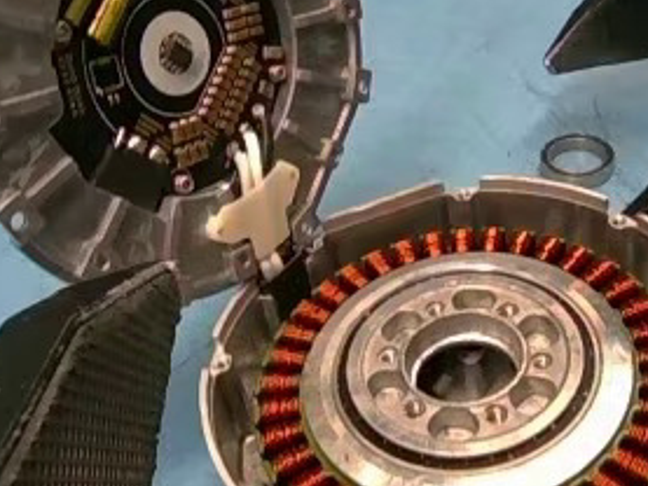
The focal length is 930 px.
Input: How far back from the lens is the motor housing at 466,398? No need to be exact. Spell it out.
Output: One hundred sixty-eight millimetres
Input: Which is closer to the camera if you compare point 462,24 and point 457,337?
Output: Point 457,337
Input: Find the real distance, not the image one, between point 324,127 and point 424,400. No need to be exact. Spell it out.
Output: Sixty-four millimetres
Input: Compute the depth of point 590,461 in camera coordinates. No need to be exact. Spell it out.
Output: One hundred forty-seven millimetres
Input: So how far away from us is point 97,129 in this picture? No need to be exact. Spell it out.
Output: One hundred fifty-nine millimetres
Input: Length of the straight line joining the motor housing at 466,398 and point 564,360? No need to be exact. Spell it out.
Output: Nineteen millimetres
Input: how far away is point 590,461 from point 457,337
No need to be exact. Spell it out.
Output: Thirty-seven millimetres
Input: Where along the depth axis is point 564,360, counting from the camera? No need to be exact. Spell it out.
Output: One hundred sixty-two millimetres
